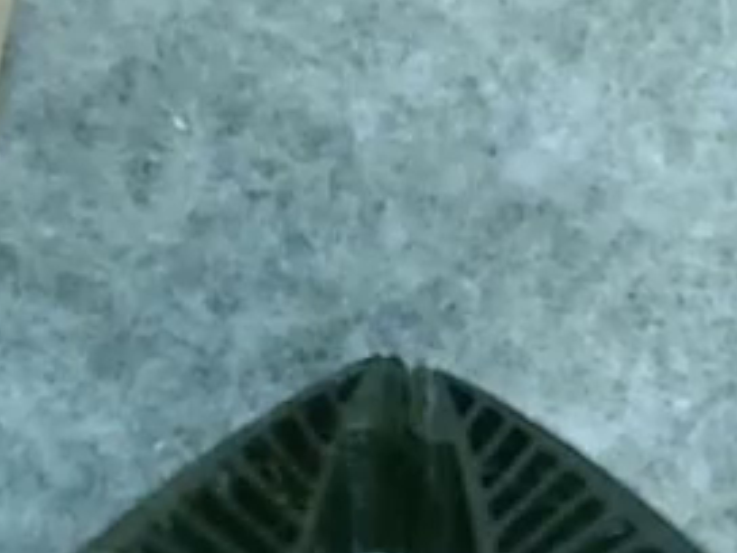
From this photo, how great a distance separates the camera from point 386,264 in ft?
0.444

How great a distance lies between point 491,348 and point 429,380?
15 mm

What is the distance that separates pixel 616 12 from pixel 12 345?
0.076m

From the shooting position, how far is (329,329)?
0.135 meters

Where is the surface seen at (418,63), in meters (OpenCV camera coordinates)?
(0.006, -0.024, 0.136)

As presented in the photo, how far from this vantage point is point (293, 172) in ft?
0.445

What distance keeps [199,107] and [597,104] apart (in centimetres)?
4.5

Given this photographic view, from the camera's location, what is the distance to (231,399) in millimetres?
135

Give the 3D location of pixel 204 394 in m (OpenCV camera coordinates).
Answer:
(-0.017, 0.012, 0.135)

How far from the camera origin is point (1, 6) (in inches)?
5.29

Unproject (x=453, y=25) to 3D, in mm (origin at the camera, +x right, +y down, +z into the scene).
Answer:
(10, -28, 136)

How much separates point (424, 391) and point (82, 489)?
0.127 ft

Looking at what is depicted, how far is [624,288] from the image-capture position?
0.444 feet

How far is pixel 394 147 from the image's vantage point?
0.136 meters

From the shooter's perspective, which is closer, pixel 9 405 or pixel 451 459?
pixel 451 459

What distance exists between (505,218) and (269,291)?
2.7cm

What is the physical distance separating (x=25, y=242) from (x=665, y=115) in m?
0.072

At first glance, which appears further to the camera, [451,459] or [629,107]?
[629,107]

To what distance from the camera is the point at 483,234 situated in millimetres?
135

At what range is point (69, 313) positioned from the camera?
0.135 meters
